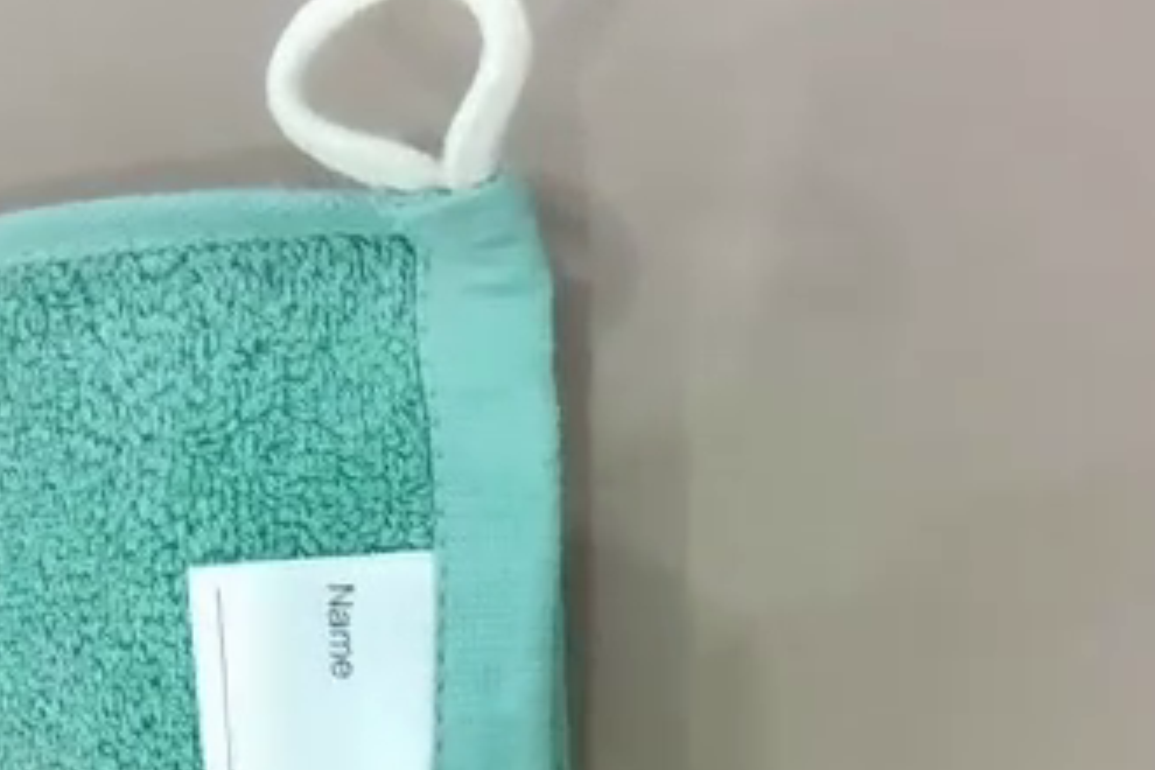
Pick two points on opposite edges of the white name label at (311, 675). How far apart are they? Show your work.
Real span ≈ 3.3 cm
Endpoints: (197, 675), (435, 675)
Span in pixels = 435 - 197 = 238 px
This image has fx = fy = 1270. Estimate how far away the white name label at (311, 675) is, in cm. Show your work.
Depth = focal length * real span / span in pixels = 1270 * 3.3 / 238 = 17.6 cm
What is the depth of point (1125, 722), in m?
0.155
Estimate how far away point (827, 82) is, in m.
0.146
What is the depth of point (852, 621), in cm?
16.0
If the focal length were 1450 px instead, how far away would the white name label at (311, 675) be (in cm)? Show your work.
Depth = focal length * real span / span in pixels = 1450 * 3.3 / 238 = 20.1 cm
